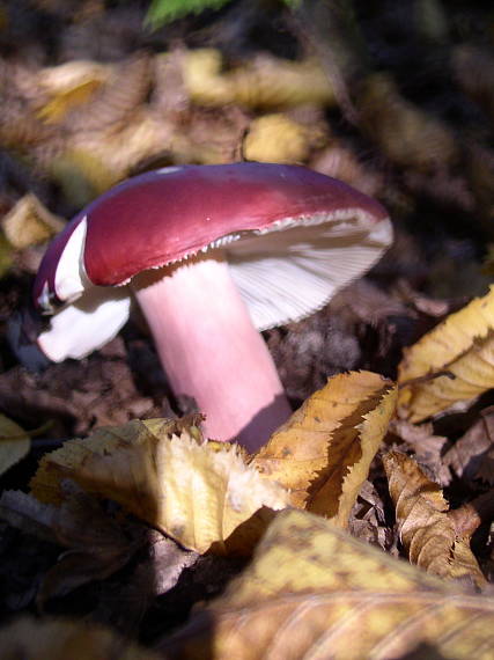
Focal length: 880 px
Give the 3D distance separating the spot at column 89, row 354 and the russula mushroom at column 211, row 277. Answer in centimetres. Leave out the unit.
7.5
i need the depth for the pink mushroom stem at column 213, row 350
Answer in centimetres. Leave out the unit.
23.9
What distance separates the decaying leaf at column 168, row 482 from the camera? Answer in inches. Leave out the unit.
7.2
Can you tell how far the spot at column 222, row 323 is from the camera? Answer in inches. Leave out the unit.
9.5
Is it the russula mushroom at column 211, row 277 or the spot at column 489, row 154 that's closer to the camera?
russula mushroom at column 211, row 277
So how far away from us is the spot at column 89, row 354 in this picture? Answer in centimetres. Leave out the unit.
29.8
